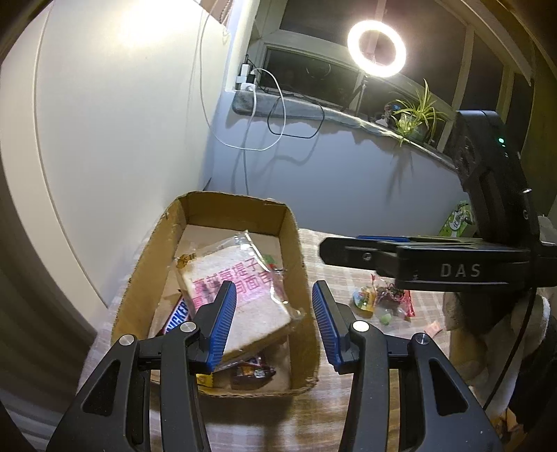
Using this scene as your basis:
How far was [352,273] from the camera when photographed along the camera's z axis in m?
0.326

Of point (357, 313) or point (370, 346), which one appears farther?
point (357, 313)

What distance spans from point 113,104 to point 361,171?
774 millimetres

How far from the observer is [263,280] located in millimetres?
189

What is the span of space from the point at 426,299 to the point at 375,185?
56.8 cm

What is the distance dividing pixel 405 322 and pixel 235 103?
710 mm

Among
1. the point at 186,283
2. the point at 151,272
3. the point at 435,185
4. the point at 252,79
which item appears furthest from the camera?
the point at 435,185

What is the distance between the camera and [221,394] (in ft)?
0.370

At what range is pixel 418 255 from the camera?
0.078m

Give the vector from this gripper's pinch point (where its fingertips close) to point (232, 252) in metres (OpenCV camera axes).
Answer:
(-0.041, -0.014, 0.075)

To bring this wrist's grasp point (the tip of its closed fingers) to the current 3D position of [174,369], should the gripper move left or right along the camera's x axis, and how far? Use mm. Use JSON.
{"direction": "left", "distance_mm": 32}

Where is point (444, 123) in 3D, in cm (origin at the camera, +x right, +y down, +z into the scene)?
(141.8, -89.7, 119.1)

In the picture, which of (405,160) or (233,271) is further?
(405,160)

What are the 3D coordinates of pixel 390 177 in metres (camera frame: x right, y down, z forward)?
(0.460, -0.212, 0.741)

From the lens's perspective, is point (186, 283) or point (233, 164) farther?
point (233, 164)

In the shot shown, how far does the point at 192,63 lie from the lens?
0.983 ft

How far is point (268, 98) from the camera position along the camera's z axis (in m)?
0.584

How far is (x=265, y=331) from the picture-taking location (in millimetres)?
162

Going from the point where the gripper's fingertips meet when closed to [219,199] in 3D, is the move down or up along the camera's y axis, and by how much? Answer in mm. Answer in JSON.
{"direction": "up", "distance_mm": 83}

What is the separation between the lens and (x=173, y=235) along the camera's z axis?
0.894 feet

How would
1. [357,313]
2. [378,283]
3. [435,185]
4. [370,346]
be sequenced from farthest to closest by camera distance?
[435,185], [378,283], [357,313], [370,346]

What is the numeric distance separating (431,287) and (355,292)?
8.48 inches

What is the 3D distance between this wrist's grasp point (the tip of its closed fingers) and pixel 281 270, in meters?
0.165

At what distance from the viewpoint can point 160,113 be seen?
0.868ft

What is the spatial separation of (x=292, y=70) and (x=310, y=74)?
0.117 m

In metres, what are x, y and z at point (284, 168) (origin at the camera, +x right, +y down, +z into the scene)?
(0.035, -0.221, 0.740)

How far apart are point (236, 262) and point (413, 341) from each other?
16.3 cm
